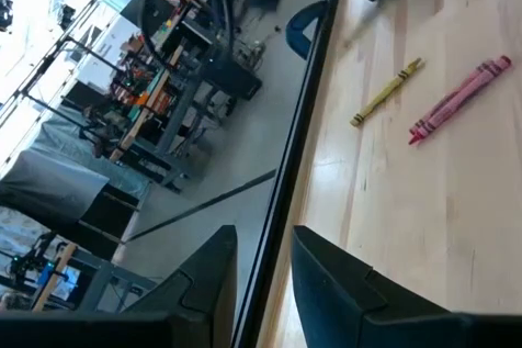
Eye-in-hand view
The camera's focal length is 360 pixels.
If the gripper pulled the red crayon at 426,125 sideways toward itself, which way would the red crayon at 426,125 slide, left or right, from the camera's view?
left
If you swept your gaze across the photo from one side edge to the other, which edge, left or right, should you start from to reach the red crayon at 426,125 as early as possible?
right
